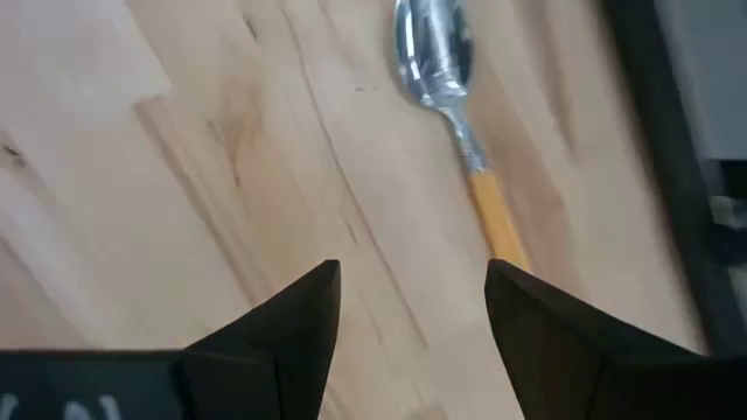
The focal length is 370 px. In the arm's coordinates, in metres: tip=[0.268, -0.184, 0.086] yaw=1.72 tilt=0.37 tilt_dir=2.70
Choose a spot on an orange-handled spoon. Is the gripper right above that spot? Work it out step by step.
Orange-handled spoon: pixel (467, 140)
Going straight down, the gripper lands at: (361, 236)
Gap right in the image ≈ 0.061 m
Gap up in the image ≈ 0.055 m
Image right, in the arm's axes = (cos(yaw), sin(yaw)) = (cos(1.72), sin(1.72)) = (-0.149, 0.989)
Image up, in the arm's axes = (-sin(yaw), cos(yaw)) = (-0.989, -0.149)
Move = gap right × image right + gap up × image up = 0.061 × (-0.149, 0.989) + 0.055 × (-0.989, -0.149) = (-0.063, 0.052) m
New position = tip + move = (0.268, -0.184) + (-0.063, 0.052) = (0.205, -0.132) m
Length of the move = √((-0.063)² + 0.052²) = 0.082 m
Lined up (within 0.02 m)? 0.082 ≥ 0.02, so no
